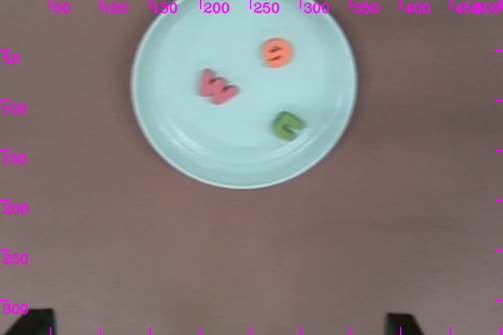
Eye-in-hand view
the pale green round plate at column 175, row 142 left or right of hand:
left
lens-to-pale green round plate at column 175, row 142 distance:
52.9 centimetres
